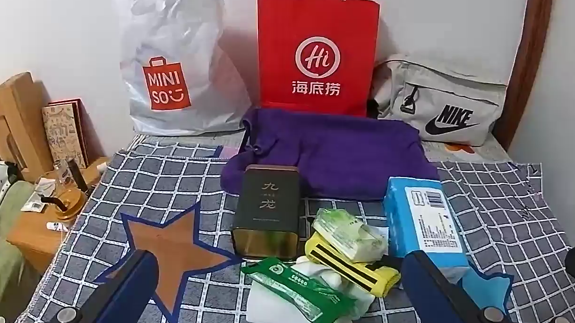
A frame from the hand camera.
1. What's the pale green tissue pack at [347, 232]'s width?
a. 0.040 meters
b. 0.061 meters
a.
2. Guess how far the blue tissue pack at [425, 220] is from the lens.
a. 0.714 meters
b. 0.344 meters
c. 0.080 meters
d. 0.166 meters
b.
3. Is it the grey Nike bag at [441, 102] or the dark tin at [269, 215] that's closer to the camera?
a. the dark tin
b. the grey Nike bag
a.
4. Determine whether the brown star at [172, 253] or the purple cloth bag at [333, 156] is closer to the camera.
a. the purple cloth bag
b. the brown star
b.
